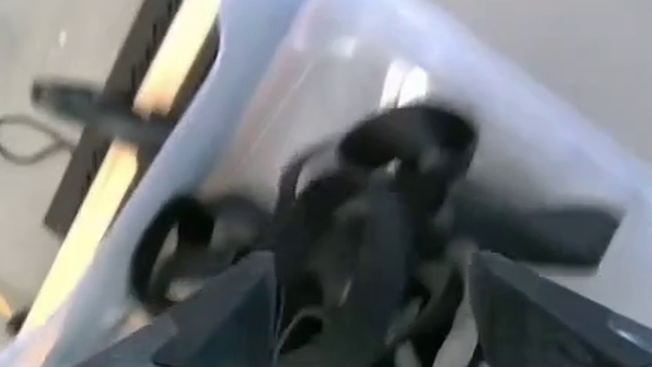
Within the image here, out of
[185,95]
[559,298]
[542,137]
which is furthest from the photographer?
[185,95]

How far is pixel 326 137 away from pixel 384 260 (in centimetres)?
6.7

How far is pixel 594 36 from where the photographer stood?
0.175m

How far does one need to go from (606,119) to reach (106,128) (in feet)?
0.625

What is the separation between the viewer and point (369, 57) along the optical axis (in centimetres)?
19.4

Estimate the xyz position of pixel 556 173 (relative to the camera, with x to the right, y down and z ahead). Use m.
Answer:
(0.087, -0.004, 0.184)

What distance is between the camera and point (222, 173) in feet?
0.697

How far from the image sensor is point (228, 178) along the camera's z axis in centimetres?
21.3

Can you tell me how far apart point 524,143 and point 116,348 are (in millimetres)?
164

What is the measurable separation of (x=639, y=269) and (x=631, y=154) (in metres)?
0.044

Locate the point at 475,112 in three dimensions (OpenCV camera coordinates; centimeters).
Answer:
(5.7, -2.7, 18.7)

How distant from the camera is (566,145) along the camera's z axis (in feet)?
0.597

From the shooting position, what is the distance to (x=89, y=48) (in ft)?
3.818

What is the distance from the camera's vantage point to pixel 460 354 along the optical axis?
0.618ft

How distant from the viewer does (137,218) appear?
183 millimetres

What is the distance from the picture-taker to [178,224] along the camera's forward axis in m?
0.194

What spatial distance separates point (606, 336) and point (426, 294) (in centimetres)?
11.1

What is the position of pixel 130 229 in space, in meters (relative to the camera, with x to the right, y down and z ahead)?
(-0.075, 0.018, 0.185)

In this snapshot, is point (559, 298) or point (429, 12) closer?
point (559, 298)

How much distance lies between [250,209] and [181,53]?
0.072 metres

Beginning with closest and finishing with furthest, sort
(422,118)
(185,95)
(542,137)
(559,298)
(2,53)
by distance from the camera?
(559,298) < (422,118) < (542,137) < (185,95) < (2,53)

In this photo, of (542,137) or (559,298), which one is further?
(542,137)

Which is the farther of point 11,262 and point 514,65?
point 11,262
